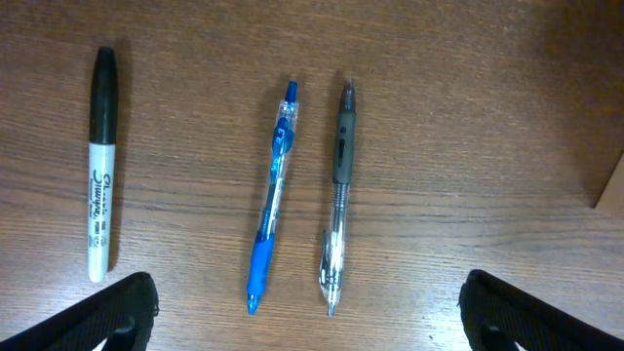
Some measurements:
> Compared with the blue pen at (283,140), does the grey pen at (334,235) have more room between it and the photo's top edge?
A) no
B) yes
B
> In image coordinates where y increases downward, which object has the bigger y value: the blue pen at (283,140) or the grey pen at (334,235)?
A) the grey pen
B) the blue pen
A
